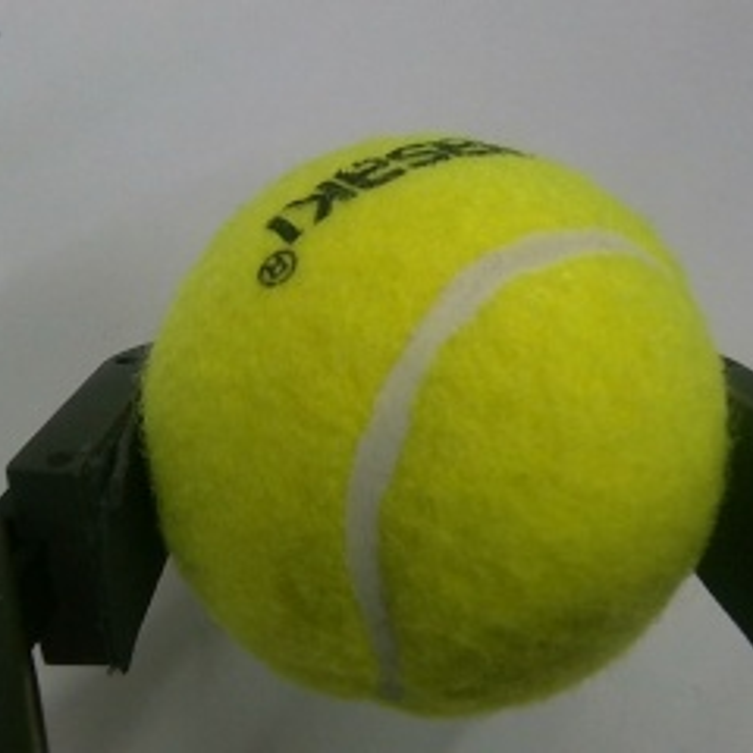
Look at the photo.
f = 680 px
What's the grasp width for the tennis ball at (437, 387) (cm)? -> 6.0 centimeters.
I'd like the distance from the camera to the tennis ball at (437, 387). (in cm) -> 5.9 centimeters.
